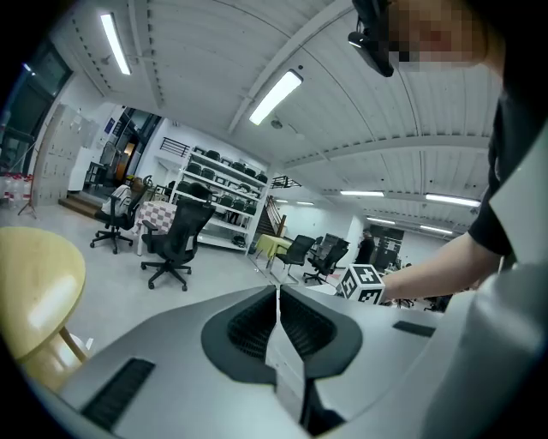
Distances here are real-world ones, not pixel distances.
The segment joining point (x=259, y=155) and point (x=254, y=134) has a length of 2.2 ft.
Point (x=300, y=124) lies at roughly 6.8 ft from the camera.
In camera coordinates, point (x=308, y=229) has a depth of 16.6 ft.
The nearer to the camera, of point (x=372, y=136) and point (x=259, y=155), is point (x=372, y=136).
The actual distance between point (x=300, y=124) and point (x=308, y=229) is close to 12.3 ft.
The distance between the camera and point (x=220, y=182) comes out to 9.0 ft.
